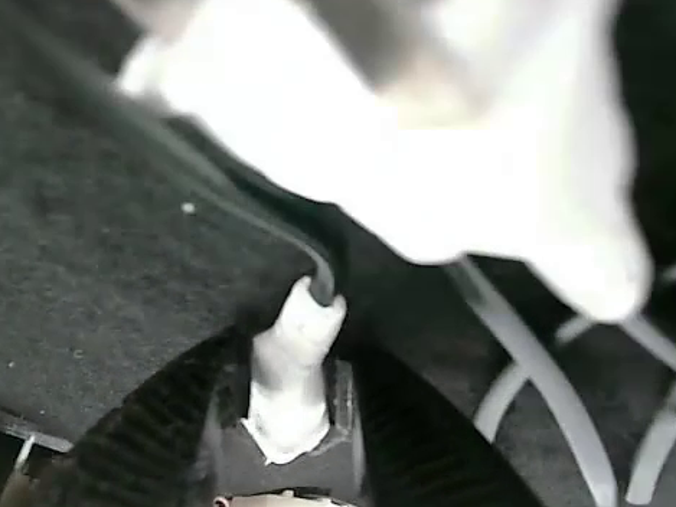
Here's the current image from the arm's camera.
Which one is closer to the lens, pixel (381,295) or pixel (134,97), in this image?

Pixel (134,97)

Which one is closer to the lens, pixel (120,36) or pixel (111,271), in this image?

Pixel (120,36)

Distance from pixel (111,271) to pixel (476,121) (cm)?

Approximately 7.1 centimetres

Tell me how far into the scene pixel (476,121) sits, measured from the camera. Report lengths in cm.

Approximately 5.9 centimetres

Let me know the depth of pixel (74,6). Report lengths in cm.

Approximately 6.2 centimetres

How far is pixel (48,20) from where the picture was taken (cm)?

Approximately 6.4 centimetres

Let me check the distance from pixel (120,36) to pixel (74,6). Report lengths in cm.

Approximately 0.5 centimetres

